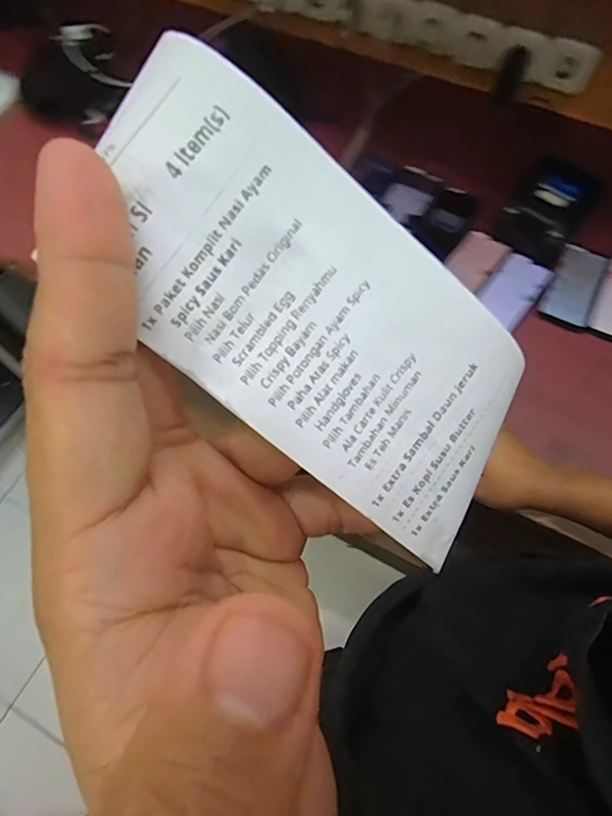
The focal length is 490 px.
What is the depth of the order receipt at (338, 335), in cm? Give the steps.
Endpoints: (97, 142), (491, 453)
True span ~ 11.1 cm
Span in the image = sqrt((491 - 97)**2 + (453 - 142)**2) = 502 px
Distance from the camera = focal length * true span / span in the image = 490 * 11.1 / 502 = 10.8 cm
